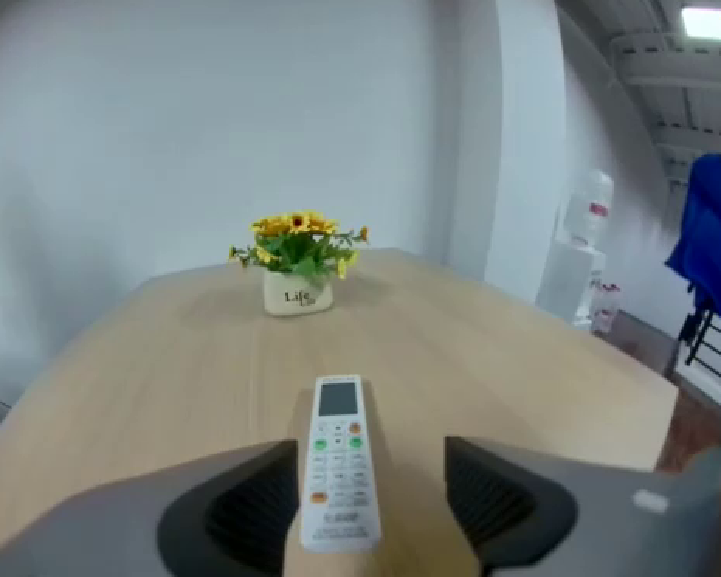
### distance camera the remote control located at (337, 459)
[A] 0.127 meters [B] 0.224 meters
A

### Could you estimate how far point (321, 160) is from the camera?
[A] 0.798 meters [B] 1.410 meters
A

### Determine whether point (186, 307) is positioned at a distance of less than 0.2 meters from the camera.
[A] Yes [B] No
B

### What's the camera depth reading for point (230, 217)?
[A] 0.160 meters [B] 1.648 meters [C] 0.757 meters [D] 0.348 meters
C

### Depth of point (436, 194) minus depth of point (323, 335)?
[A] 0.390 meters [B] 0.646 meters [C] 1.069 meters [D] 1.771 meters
B

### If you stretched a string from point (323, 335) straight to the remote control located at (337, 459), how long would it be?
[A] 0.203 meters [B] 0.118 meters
A

